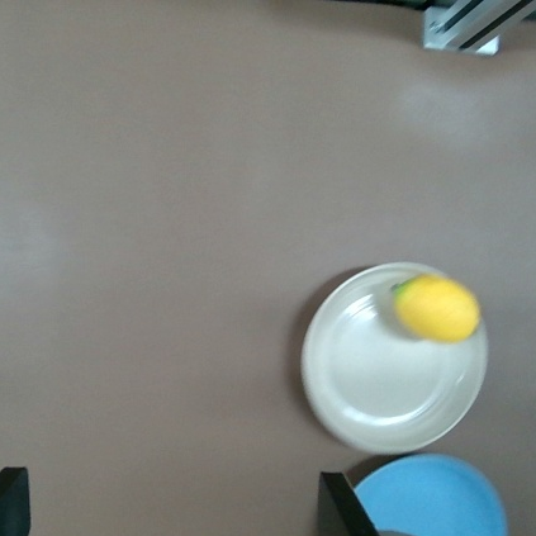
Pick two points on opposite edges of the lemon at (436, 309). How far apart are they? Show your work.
Real span: about 6.5 cm
Edges: (436, 275), (436, 340)
Apparent span = 340 - 275 = 65 px
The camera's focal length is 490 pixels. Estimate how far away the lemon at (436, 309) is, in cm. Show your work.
Distance from the camera = focal length * real span / apparent span = 490 * 6.5 / 65 = 49.0 cm
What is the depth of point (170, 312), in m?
0.51
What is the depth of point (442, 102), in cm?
51.8
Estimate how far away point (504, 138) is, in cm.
52.7
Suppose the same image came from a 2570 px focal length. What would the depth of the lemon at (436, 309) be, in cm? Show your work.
Distance from the camera = focal length * real span / apparent span = 2570 * 6.5 / 65 = 257.0 cm
